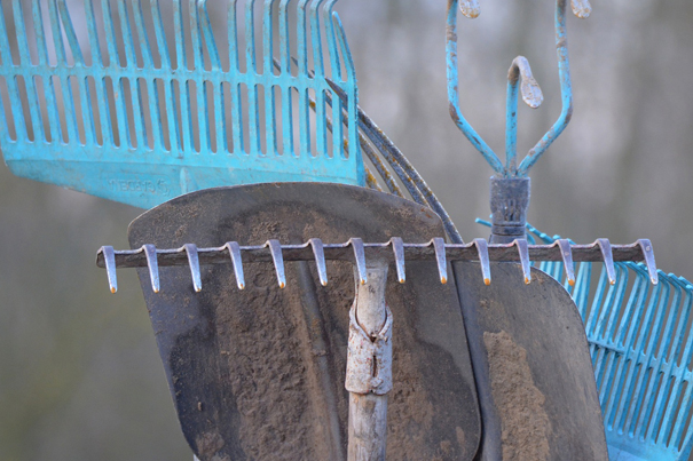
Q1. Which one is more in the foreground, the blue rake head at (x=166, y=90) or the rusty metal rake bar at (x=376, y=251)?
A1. The rusty metal rake bar sits closer.

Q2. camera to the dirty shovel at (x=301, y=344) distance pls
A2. About 89.7 cm from the camera.

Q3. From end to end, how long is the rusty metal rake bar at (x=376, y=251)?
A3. Maybe 35.4 cm.

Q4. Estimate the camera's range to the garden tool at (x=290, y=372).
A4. 90.1 cm, roughly.

